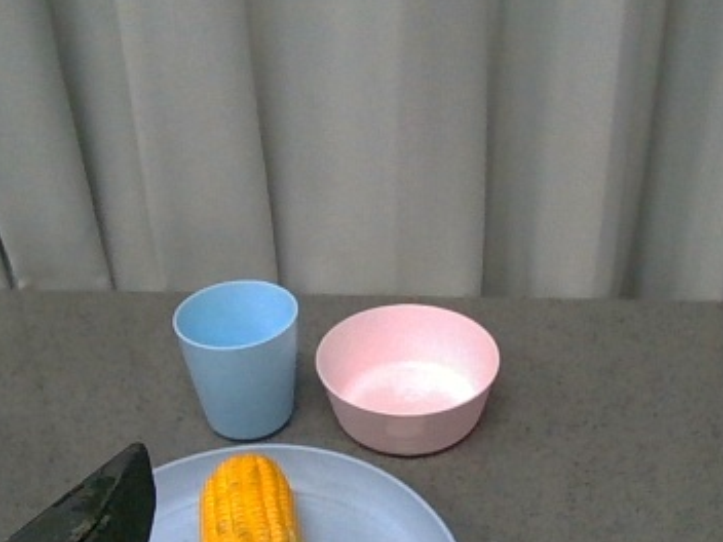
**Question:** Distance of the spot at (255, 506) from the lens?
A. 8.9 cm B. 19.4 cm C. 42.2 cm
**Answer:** C

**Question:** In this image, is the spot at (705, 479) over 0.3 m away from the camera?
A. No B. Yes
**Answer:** B

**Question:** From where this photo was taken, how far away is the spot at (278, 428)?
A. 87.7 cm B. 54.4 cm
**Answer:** B

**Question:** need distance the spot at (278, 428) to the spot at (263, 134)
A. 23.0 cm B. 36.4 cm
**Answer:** A

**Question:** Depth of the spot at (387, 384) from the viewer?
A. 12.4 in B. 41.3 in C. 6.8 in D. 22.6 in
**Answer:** D

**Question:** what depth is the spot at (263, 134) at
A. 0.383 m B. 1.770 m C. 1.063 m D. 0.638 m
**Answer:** D

